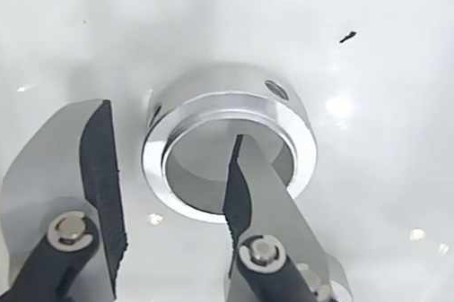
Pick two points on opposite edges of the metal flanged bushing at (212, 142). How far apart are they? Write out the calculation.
Real size ≈ 4.9 cm
Endpoints: (142, 167), (305, 111)
Apparent size = √((305 − 142)² + (167 − 111)²) = 172 px
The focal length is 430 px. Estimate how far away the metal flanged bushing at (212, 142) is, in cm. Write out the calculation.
Depth = focal length × real size / apparent size = 430 × 4.9 / 172 = 12.2 cm
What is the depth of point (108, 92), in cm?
12.6
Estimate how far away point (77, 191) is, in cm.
9.7
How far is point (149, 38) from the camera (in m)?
0.12
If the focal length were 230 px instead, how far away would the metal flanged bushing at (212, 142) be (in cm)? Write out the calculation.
Depth = focal length × real size / apparent size = 230 × 4.9 / 172 = 6.6 cm
